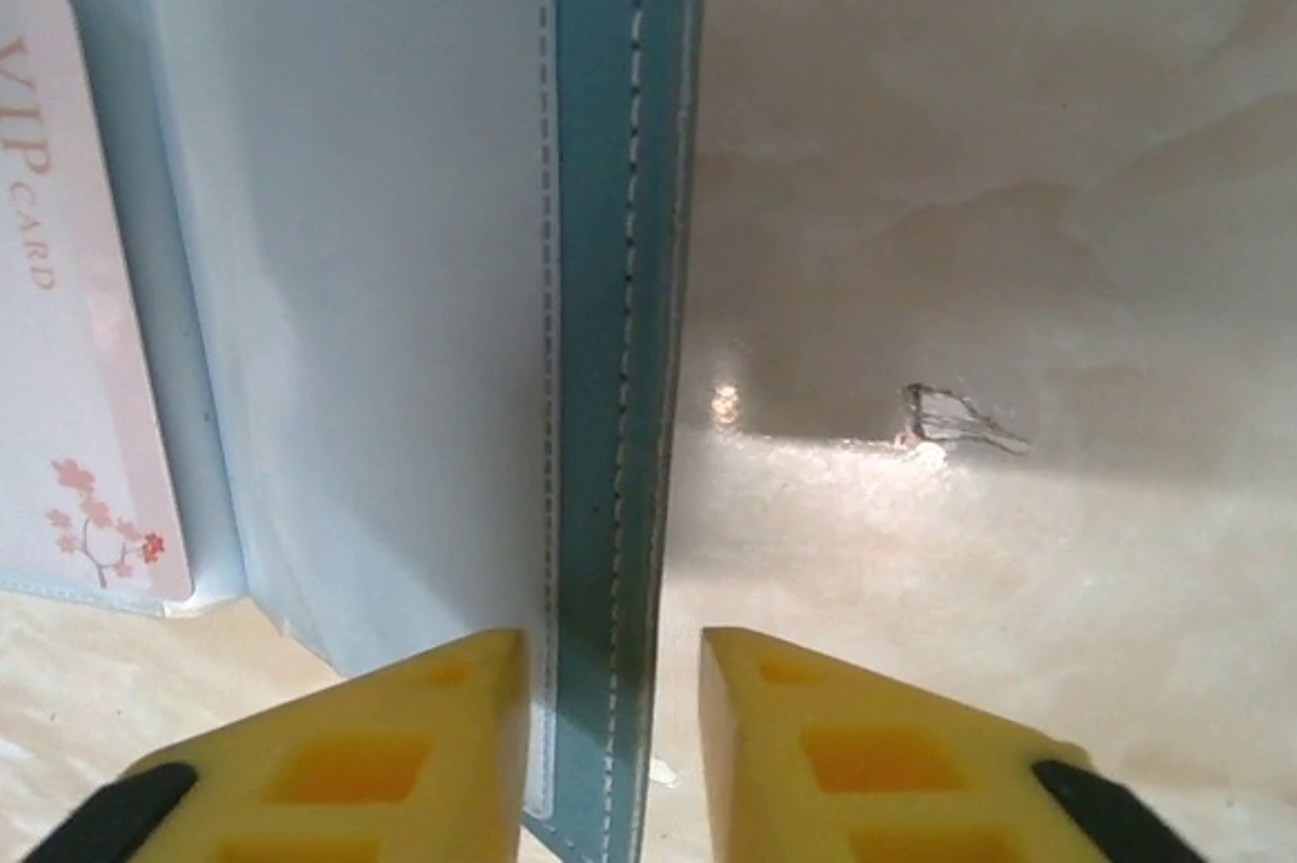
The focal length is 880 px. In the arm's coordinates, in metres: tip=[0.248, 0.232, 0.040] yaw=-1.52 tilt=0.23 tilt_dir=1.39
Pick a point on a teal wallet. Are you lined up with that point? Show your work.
Teal wallet: at (394, 105)
Spot straight below the gripper: (619, 655)
Error right in the image ≈ -0.025 m
Error up in the image ≈ 0.056 m
Image right, in the arm's axes = (cos(yaw), sin(yaw)) = (cos(-1.52), sin(-1.52)) = (0.051, -0.999)
Image up, in the arm's axes = (-sin(yaw), cos(yaw)) = (0.999, 0.051)
Move = error right · image right + error up · image up = -0.025 · (0.051, -0.999) + 0.056 · (0.999, 0.051) = (0.055, 0.028) m
New position = tip + move = (0.248, 0.232) + (0.055, 0.028) = (0.303, 0.260) m
Length of the move = √(0.055² + 0.028²) = 0.062 m
Lined up (within 0.02 m)? 0.062 ≥ 0.02, so no
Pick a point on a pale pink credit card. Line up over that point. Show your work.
Pale pink credit card: at (34, 474)
Spot straight below the gripper: (619, 655)
Error right in the image ≈ -0.089 m
Error up in the image ≈ 0.003 m
Image right, in the arm's axes = (cos(yaw), sin(yaw)) = (cos(-1.52), sin(-1.52)) = (0.051, -0.999)
Image up, in the arm's axes = (-sin(yaw), cos(yaw)) = (0.999, 0.051)
Move = error right · image right + error up · image up = -0.089 · (0.051, -0.999) + 0.003 · (0.999, 0.051) = (-0.002, 0.089) m
New position = tip + move = (0.248, 0.232) + (-0.002, 0.089) = (0.246, 0.321) m
Length of the move = √((-0.002)² + 0.089²) = 0.089 m
Lined up already (within 0.02 m)? 0.089 ≥ 0.02, so no
